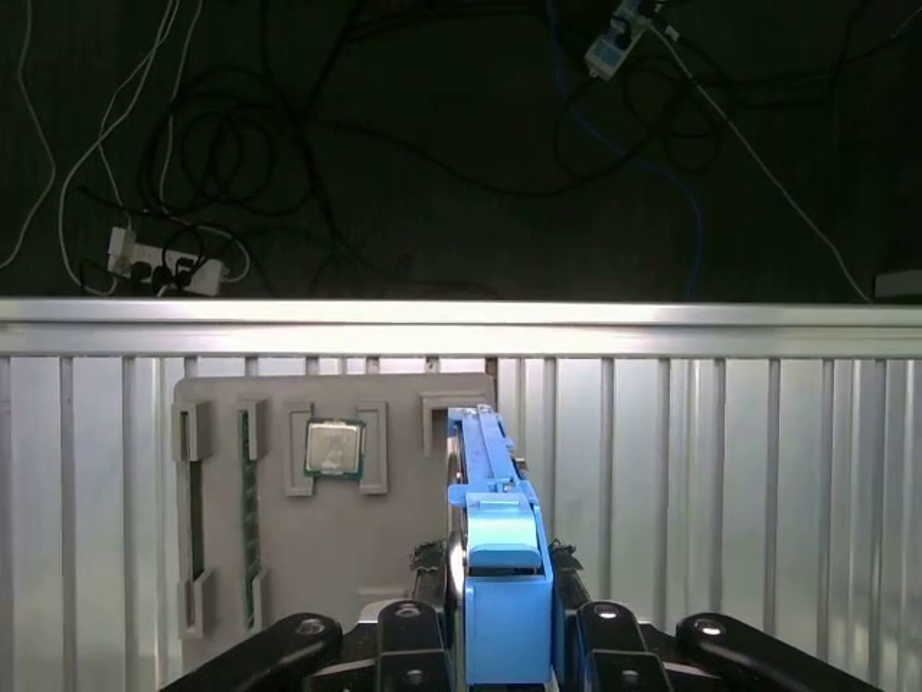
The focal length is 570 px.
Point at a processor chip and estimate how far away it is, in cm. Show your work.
Location: (334, 440)
Endpoints: (332, 477), (336, 419)
Span in the image = √((336 − 332)² + (477 − 419)²) = 58 px
True span ≈ 3.6 cm
Depth = focal length × true span ÷ span in the image = 570 × 3.6 ÷ 58 = 35.4 cm
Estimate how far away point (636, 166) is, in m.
1.20
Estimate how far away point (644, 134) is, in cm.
120.1
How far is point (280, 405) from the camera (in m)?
0.36
